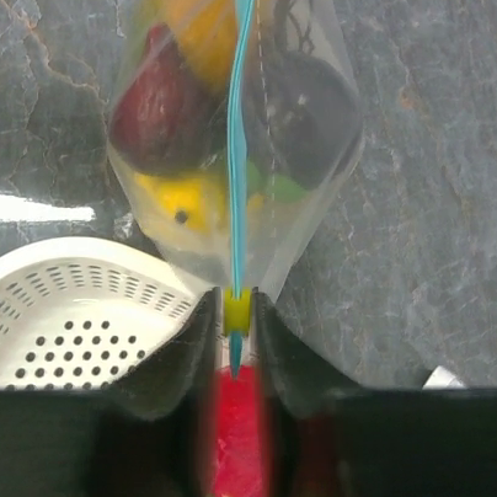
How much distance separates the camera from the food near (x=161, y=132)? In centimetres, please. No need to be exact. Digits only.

21

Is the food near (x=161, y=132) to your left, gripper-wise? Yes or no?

yes

